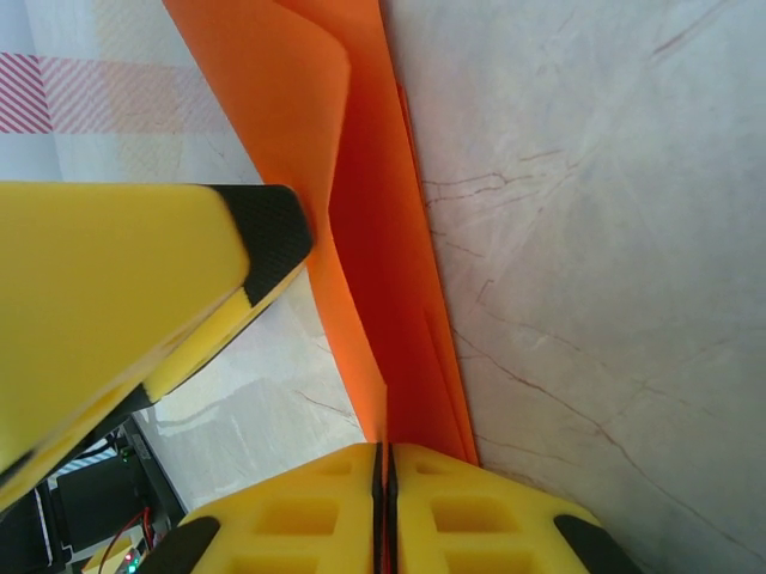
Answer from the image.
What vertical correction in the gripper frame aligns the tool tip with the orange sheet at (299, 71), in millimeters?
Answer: 70 mm up
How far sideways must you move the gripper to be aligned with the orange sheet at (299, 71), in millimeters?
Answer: 17 mm to the left
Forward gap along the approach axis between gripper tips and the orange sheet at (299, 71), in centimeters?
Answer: 3.2 cm
